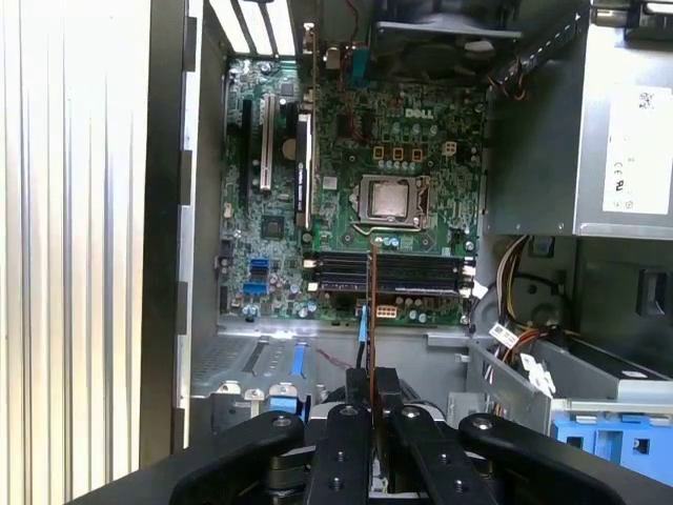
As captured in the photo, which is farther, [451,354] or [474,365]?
[451,354]

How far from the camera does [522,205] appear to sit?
332mm

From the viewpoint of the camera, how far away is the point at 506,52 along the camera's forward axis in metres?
0.272

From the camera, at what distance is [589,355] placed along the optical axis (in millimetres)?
325

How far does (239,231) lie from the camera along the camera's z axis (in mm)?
393

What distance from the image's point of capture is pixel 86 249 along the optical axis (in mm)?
404

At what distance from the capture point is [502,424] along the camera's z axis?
10.7 cm

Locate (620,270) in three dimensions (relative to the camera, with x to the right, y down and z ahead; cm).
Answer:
(23.3, 1.1, 33.7)

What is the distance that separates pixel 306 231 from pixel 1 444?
37.5 cm

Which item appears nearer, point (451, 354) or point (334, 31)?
point (334, 31)

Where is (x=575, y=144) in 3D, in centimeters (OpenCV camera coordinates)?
(15.1, -7.1, 26.1)

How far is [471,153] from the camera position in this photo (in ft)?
1.293

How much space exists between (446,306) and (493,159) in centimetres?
14.8

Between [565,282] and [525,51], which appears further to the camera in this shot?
[565,282]

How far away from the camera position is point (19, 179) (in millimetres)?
399

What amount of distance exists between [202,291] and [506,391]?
0.845 feet

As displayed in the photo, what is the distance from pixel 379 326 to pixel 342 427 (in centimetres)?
31.4
